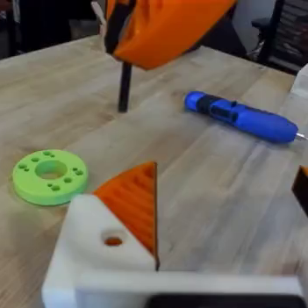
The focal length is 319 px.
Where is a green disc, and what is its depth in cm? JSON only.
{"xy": [51, 175], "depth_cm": 40.1}
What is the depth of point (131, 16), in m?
0.126
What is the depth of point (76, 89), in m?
0.612
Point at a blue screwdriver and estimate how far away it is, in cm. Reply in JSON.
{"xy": [241, 116], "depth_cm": 55.6}
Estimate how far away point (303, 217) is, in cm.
41.4
